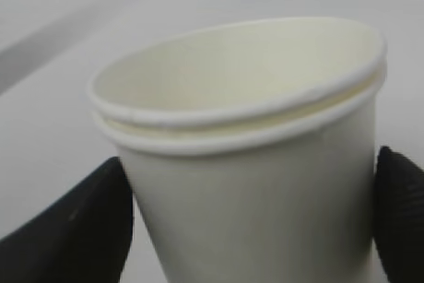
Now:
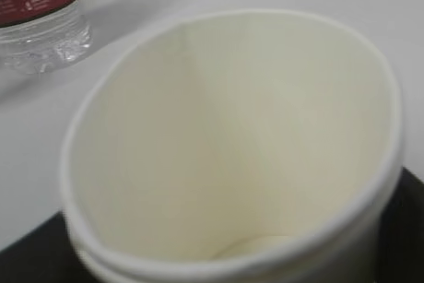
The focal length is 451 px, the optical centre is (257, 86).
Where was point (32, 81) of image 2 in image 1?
out of view
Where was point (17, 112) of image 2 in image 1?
out of view
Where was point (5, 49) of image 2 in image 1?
out of view
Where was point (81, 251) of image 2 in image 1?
on the gripper
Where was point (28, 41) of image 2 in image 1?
out of view
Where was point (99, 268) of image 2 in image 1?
on the gripper
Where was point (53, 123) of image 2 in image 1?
out of view
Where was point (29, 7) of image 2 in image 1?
out of view
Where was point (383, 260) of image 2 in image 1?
on the gripper
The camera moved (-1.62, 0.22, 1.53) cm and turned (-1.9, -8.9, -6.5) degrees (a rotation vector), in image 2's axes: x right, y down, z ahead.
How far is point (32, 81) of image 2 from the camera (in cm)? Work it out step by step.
Match in image 1: out of view, so can't triangulate
Depth by eye ≈ 30.9 cm
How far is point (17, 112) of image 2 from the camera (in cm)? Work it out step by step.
Match in image 1: out of view, so can't triangulate
Depth by eye ≈ 27.9 cm
